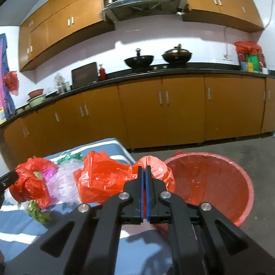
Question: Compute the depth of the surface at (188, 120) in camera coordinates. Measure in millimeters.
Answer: ~1118 millimeters.

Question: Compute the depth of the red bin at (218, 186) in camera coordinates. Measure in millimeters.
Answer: ~343 millimeters.

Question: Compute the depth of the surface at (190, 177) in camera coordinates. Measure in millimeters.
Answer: ~401 millimeters.

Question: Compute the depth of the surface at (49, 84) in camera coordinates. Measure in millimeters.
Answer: ~1673 millimeters.

